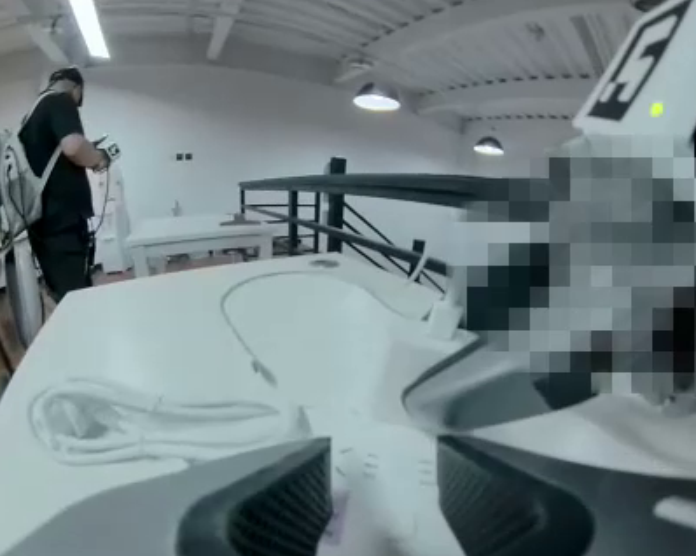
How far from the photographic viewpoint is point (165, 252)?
2.868 feet

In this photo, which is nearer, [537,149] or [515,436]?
[515,436]

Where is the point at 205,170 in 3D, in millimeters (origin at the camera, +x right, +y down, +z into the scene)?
(-1802, -1383, 3088)

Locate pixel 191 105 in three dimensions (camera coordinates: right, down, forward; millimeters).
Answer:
(-1931, -2145, 2771)

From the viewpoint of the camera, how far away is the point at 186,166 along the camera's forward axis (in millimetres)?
2966

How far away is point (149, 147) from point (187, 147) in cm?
46.7

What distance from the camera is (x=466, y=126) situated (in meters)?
4.966

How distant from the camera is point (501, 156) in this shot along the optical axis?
451.7 centimetres

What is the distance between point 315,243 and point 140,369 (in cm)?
275.1

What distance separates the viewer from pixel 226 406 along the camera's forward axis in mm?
159

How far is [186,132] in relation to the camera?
2841mm

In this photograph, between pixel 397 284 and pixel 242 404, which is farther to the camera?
pixel 397 284

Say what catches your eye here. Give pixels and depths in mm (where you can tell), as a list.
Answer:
- strip (394,549): 79 mm
- coiled white cord (135,415)

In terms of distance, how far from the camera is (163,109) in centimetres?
261.8

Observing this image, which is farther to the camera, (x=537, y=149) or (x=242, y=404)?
(x=537, y=149)

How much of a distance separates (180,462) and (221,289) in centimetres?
31.9

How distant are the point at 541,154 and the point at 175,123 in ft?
18.528

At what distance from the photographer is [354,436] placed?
5.38 inches
